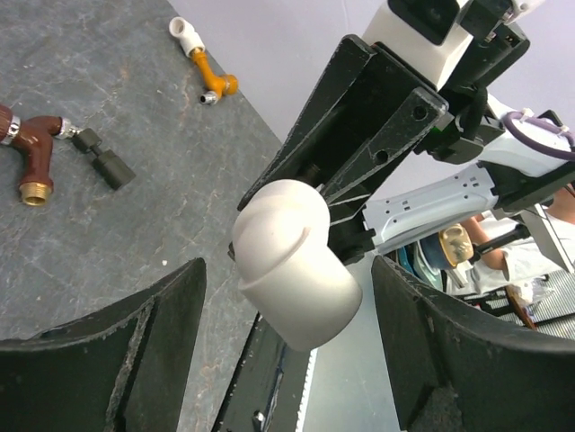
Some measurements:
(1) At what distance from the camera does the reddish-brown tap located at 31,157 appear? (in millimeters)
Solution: Approximately 332 millimeters.
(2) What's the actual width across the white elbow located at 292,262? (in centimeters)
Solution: Approximately 3.4 centimeters.
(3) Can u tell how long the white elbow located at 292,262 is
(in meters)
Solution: Approximately 0.062 meters.
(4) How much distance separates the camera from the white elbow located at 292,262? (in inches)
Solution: Approximately 4.3 inches.
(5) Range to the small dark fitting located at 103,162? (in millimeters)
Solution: Approximately 391 millimeters.
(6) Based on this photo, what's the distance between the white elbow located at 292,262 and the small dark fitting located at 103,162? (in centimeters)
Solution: Approximately 35.9 centimeters.
